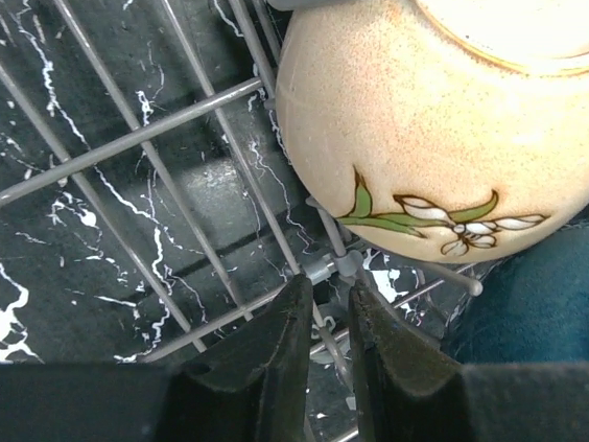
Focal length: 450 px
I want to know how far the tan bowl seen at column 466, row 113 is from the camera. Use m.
0.096 m
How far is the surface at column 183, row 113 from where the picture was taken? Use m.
0.186 m
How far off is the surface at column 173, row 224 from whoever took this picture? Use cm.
21.8 cm
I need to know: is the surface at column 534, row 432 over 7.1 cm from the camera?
Nope
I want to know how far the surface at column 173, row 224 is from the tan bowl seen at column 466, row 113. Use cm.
15.6 cm
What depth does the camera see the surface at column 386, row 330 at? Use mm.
93 mm
